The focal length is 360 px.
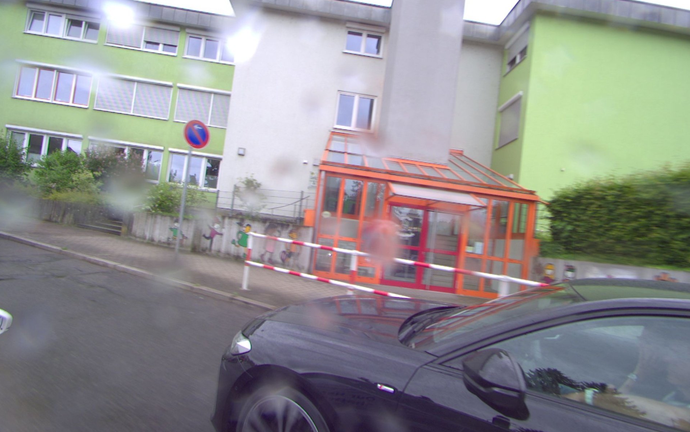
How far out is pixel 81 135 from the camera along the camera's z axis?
18218mm

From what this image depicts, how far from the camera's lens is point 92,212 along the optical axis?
45.1 feet

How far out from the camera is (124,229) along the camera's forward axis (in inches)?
474

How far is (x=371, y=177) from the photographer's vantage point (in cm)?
950

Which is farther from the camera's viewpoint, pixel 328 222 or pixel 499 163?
pixel 499 163

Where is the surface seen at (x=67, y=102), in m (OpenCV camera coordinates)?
(-16.81, -6.64, 21.98)

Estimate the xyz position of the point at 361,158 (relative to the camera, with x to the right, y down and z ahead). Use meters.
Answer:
(0.55, -1.80, 11.60)

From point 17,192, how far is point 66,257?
1040 cm

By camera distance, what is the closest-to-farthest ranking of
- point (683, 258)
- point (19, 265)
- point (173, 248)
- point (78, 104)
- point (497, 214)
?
point (683, 258) → point (19, 265) → point (173, 248) → point (497, 214) → point (78, 104)

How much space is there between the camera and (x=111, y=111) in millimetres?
18392

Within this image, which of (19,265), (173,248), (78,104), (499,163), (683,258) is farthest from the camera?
(78,104)

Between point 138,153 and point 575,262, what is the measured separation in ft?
63.7

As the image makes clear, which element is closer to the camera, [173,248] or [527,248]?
[527,248]

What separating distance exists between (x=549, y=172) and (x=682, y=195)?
752 cm

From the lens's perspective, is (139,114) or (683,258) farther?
(139,114)

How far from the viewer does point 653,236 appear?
6.78 meters

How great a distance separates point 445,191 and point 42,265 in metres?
9.15

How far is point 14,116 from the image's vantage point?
59.4ft

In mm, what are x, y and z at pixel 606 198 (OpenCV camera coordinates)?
(6033, -390, 8212)

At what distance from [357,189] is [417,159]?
10.7ft

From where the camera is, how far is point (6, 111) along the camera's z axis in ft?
59.4

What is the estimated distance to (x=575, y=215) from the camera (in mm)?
9178

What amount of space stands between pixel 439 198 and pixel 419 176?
0.81 m
